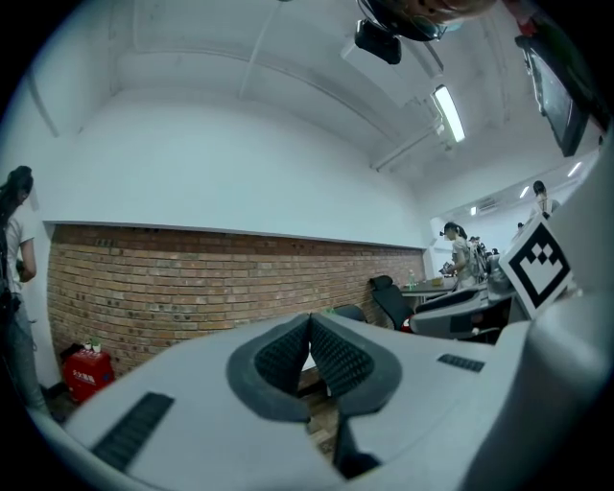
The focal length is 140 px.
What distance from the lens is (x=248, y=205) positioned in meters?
0.959

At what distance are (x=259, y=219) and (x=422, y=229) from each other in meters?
3.453

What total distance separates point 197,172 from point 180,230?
1.385 feet

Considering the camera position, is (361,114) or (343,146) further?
(343,146)

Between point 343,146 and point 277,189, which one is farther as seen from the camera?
point 343,146

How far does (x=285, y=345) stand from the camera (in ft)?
0.255

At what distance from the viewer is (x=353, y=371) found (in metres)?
0.061

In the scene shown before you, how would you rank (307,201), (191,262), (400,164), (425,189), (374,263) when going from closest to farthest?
1. (191,262)
2. (307,201)
3. (374,263)
4. (400,164)
5. (425,189)

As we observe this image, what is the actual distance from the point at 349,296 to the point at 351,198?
3.517 feet

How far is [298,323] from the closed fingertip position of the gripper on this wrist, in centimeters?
2.1

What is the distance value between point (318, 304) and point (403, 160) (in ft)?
10.013

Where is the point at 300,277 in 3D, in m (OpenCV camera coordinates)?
(-0.052, 0.275, 1.184)

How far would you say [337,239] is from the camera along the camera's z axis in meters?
1.312

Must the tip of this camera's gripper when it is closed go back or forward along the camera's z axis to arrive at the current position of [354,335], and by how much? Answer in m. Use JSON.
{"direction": "back", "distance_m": 0.038}

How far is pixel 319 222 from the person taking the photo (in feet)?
4.094

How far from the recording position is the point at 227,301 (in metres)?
0.873

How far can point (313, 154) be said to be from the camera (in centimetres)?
143.6

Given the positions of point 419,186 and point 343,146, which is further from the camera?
point 419,186

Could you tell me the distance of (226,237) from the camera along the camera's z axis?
3.172 feet

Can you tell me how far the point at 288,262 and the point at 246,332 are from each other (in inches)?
43.24

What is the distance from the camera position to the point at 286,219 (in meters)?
1.089

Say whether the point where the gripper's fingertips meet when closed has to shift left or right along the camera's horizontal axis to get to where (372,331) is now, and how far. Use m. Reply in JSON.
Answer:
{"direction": "right", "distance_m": 0.031}

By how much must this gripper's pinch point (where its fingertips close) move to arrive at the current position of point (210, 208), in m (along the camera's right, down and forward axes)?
(-0.628, -0.286, 0.710)

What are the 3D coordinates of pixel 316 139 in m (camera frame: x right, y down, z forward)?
(0.111, -1.285, 1.539)

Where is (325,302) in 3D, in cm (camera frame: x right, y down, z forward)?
(16.8, 52.1, 124.4)

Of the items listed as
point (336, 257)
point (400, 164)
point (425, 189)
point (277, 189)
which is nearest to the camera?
point (277, 189)

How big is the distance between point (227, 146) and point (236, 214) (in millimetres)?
626
